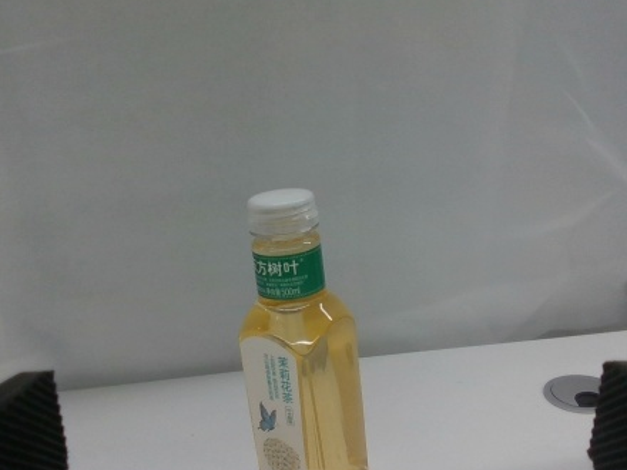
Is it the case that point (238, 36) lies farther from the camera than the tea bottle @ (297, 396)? yes
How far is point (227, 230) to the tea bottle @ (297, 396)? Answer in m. 0.253 m
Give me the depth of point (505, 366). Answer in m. 0.560 m
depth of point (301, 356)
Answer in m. 0.353 m
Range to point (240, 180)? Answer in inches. 22.4 in
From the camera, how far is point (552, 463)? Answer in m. 0.429 m
